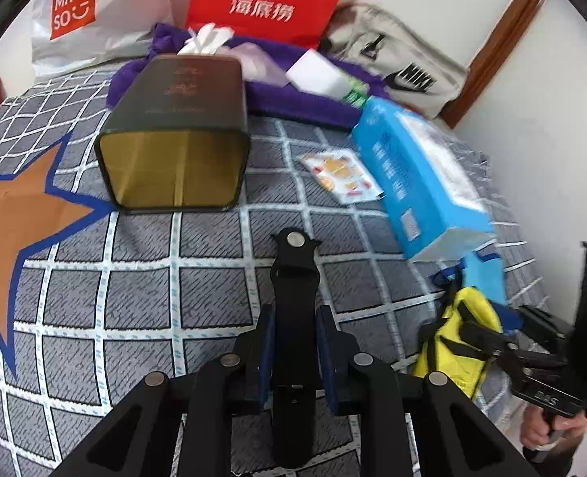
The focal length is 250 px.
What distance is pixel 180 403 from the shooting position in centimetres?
6.2

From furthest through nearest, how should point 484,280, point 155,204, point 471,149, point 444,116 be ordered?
point 444,116 > point 471,149 > point 484,280 > point 155,204

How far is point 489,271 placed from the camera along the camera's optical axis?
21.7 centimetres

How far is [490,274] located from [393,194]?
0.16 meters

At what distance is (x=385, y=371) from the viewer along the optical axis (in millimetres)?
70

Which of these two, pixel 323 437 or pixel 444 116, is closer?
pixel 323 437

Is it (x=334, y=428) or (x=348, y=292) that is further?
(x=348, y=292)

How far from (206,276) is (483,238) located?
0.719 feet

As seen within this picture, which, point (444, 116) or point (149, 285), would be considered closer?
point (149, 285)

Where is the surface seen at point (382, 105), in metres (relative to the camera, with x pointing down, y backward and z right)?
(-0.130, -0.204, 0.085)

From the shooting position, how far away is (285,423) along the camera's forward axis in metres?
0.09

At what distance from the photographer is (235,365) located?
0.243ft

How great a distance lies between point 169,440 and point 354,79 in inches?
16.67

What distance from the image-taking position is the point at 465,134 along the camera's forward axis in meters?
0.57

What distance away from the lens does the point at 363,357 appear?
0.08 metres

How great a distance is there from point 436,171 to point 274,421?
19.6cm

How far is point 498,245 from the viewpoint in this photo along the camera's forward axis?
0.875ft

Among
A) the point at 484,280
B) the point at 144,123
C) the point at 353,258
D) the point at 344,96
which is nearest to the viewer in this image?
the point at 144,123

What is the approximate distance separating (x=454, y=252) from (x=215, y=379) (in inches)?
8.08

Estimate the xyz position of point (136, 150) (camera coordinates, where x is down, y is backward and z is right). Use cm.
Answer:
(-4.3, -9.6, -7.5)

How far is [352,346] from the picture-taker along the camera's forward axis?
0.288ft

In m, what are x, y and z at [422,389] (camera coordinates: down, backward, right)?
(0.050, -0.064, 0.043)

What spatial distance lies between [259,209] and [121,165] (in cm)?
9.1
